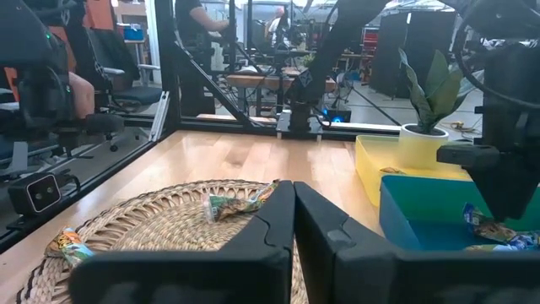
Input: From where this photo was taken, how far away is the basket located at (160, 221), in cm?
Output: Close to 38.0 centimetres.
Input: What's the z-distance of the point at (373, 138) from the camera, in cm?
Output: I'd say 59.5 centimetres.
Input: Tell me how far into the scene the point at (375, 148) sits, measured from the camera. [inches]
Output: The point at (375, 148) sits about 23.5 inches away.
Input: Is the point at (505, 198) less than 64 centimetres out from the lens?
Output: Yes.
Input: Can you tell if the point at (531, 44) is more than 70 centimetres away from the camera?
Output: No.
